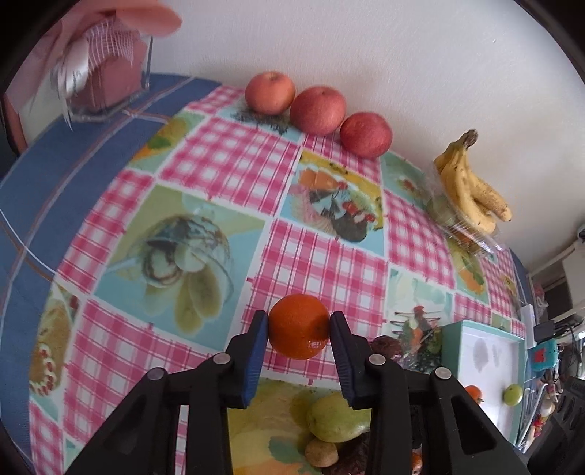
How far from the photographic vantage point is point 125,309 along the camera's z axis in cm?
12.3

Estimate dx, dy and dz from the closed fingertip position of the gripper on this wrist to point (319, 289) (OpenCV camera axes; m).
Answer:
(0.019, -0.009, 0.052)

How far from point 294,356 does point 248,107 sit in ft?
1.05

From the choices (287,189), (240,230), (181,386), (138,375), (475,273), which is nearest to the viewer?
(181,386)

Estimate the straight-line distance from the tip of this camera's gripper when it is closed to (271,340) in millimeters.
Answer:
24

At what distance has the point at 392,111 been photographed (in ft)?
0.95

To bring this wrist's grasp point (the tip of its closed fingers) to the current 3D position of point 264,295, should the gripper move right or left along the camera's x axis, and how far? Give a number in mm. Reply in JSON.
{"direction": "left", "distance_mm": 23}

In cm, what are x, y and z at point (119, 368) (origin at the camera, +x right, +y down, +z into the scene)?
(-12.1, 7.6, 10.4)

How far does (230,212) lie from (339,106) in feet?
0.68

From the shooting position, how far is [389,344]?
152 mm

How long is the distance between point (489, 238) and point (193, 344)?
40.9cm

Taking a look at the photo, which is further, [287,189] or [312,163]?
[312,163]

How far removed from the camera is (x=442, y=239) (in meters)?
0.28

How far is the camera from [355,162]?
0.29 m

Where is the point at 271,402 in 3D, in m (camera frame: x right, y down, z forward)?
(-0.017, 0.100, 0.132)

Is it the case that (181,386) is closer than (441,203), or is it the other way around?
(181,386)

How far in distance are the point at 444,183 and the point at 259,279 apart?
27.4 cm

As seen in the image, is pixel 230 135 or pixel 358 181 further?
pixel 358 181

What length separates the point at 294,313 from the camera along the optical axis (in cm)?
11.0

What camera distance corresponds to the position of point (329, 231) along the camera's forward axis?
0.682ft

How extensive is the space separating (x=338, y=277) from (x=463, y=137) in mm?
274

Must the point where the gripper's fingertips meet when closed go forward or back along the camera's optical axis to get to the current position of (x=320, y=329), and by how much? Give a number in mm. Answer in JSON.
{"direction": "back", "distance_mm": 21}

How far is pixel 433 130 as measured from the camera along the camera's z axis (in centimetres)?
29.4

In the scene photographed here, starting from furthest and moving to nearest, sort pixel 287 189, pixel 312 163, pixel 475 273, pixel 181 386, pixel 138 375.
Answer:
pixel 475 273
pixel 312 163
pixel 287 189
pixel 138 375
pixel 181 386

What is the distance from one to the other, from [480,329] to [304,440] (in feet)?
0.83

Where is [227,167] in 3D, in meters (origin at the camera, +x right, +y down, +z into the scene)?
(-0.067, -0.088, 0.201)

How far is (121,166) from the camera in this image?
0.17 m
